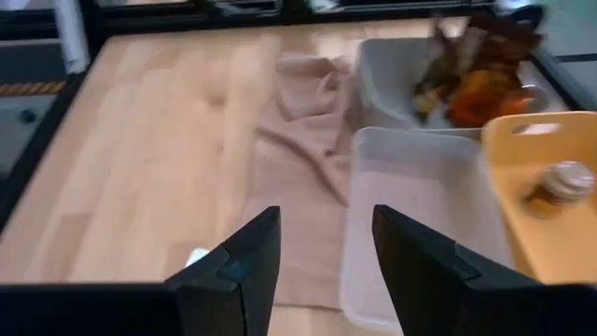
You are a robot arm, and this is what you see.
1. How far away along the pointing direction is the tan jar seen at [552, 180] from the gripper fingertips? (Unit: cm)
17.3
2. For alignment with the tan jar seen at [552, 180], is a rightward move of the end effector required? Yes or no?
Yes.
